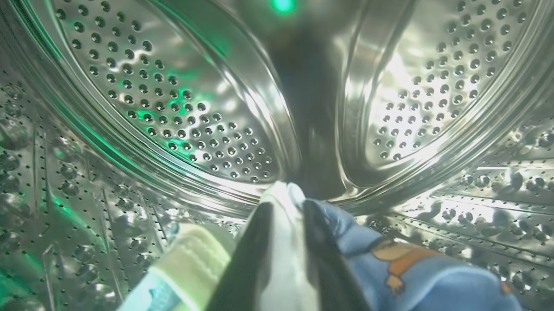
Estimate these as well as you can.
Operator: Which is nearest the camera out of point x=385, y=192 and point x=543, y=0?
Robot: point x=543, y=0
Operator: Report the depth value at point x=415, y=13. Answer in inches.
Robot: 9.4
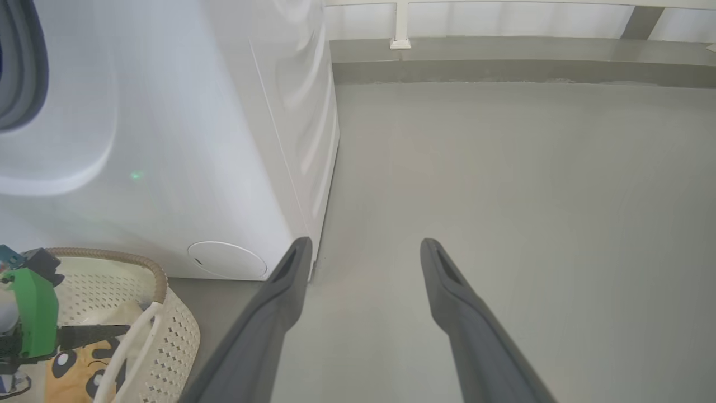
Operator: Which is nearest the camera out of point x=217, y=212 and point x=653, y=325?
Robot: point x=217, y=212
Operator: Report the depth value at the round cover at x=226, y=259. Answer in inches.
Robot: 15.4
